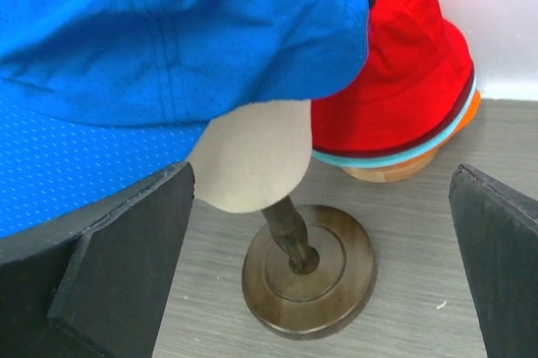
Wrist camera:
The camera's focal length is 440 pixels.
- In standard image pixel coordinates, would the check x(the cream head form) < x(the blue cap at 155,12) pass?
= no
- Tap the cream head form on its side farthest from the blue cap at 155,12. Does it scoot left or right as the camera sees it?
= left
- With focus locked on the blue cap at 155,12, does the cream head form sit in front of the focus or behind the focus?
= behind the focus
- With one ping from a sonar on the camera, would it pick up the echo off the red bucket hat before the one off the cream head form?
= no
